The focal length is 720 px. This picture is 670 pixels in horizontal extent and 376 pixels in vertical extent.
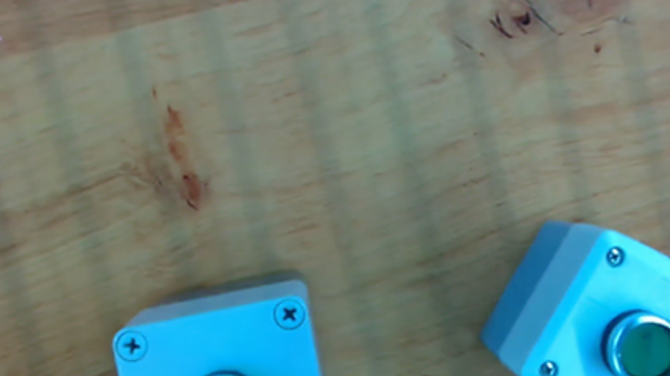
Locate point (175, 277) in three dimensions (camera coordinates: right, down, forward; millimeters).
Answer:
(-79, 44, 359)

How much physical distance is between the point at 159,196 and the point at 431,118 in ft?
0.460

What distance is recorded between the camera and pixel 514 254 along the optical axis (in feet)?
1.203

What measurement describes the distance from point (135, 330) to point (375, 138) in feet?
0.496

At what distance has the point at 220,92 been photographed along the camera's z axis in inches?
14.11

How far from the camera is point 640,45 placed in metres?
0.368

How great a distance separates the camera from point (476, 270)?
366 millimetres

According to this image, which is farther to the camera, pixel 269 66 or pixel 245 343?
pixel 269 66

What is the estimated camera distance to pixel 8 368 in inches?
14.00

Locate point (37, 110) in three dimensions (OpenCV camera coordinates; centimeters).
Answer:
(-14.4, -3.8, 35.4)

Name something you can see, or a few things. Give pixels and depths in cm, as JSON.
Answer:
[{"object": "small red button", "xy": [212, 347], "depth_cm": 27.6}, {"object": "small green button", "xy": [614, 336], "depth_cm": 28.5}]

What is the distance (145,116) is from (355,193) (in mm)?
110

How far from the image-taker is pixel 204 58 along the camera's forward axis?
0.358 metres

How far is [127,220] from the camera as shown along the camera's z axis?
0.357 metres

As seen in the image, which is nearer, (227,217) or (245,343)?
(245,343)

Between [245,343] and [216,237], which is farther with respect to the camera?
[216,237]

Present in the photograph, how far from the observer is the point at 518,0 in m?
0.365

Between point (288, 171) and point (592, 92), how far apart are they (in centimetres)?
15.8
